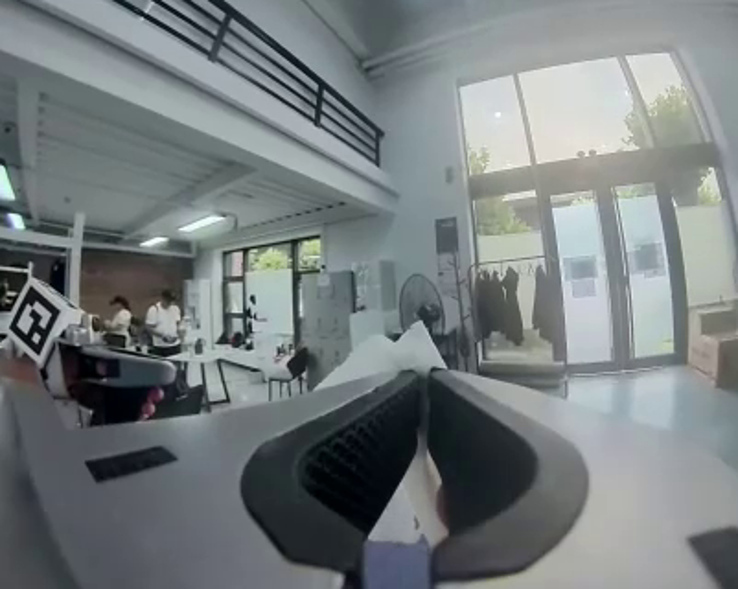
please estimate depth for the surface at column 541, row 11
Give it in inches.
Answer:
approximately 76.2 in
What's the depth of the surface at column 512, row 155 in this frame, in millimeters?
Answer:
approximately 3052 mm
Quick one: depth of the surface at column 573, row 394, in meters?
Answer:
approximately 2.536 m
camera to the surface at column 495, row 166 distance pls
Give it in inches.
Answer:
approximately 125.4 in
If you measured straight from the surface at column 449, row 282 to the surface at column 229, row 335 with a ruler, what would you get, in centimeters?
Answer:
approximately 516.2 cm
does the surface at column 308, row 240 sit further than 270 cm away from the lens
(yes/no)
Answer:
yes
